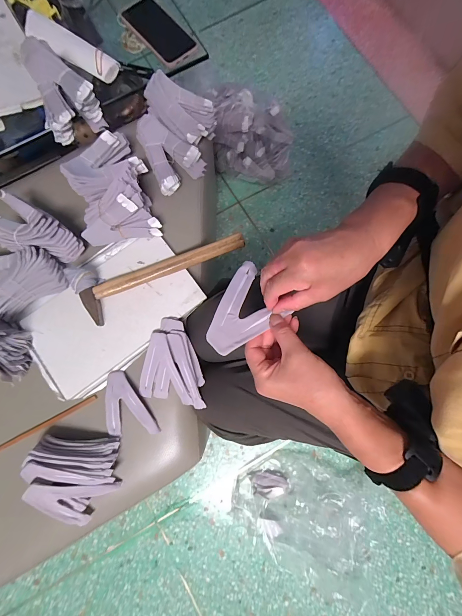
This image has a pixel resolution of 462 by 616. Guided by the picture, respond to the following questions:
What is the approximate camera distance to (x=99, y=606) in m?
0.76

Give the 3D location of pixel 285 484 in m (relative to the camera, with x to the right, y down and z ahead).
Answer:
(0.149, 0.487, 0.771)

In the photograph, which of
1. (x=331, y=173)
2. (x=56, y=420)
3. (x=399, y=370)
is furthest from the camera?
(x=331, y=173)

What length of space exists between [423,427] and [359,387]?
10.2cm

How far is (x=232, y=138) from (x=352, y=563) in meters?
1.21

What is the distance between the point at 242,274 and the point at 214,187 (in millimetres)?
736

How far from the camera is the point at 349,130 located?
1.07m

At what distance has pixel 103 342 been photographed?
0.48 meters

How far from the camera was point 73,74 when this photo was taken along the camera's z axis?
45.8 centimetres

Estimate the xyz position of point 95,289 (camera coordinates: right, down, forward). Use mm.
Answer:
(-231, -32, 478)

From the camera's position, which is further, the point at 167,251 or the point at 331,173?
the point at 331,173

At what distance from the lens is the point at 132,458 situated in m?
0.47

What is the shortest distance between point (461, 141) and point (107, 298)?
511 millimetres

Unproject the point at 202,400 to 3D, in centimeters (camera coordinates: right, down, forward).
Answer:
(-4.6, 14.8, 44.7)

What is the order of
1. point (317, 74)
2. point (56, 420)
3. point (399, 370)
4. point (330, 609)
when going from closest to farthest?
1. point (399, 370)
2. point (56, 420)
3. point (330, 609)
4. point (317, 74)

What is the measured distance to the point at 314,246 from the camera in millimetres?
261

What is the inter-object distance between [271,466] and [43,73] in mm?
990

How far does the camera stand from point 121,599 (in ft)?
2.52

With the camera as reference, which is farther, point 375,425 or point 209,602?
point 209,602

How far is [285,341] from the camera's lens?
28.9 centimetres

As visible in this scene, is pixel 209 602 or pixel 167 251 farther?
pixel 209 602

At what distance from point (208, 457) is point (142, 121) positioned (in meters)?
0.82

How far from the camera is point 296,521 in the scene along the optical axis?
2.353 ft
